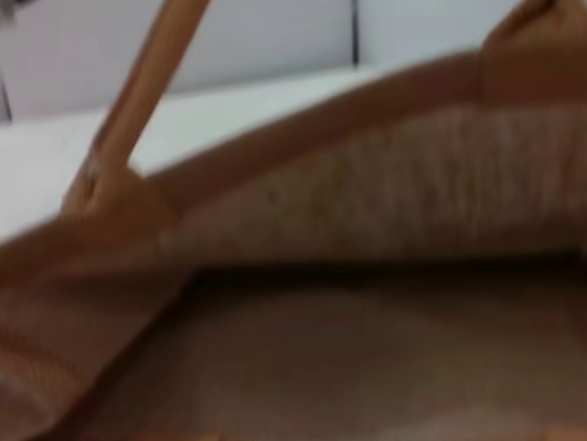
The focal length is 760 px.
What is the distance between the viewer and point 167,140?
2.252 feet

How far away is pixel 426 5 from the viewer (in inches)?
28.53

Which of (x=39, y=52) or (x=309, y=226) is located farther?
(x=39, y=52)

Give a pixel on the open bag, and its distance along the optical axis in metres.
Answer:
[362, 354], 0.368 metres

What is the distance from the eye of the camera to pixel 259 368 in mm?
361

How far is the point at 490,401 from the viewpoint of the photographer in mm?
333

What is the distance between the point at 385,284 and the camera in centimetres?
42.4

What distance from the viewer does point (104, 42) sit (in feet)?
2.514

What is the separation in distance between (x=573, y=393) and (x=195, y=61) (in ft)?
1.915

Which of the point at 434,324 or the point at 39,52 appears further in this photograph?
the point at 39,52

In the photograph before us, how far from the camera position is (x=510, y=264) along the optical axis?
433 millimetres

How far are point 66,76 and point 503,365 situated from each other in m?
0.571

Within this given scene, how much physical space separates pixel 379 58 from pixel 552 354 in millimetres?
525

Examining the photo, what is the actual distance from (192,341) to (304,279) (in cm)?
7.9

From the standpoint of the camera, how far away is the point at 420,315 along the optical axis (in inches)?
15.56

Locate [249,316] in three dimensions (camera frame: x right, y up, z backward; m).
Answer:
(-0.023, -0.051, -0.404)

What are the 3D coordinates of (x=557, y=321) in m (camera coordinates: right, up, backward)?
(0.130, -0.050, -0.383)
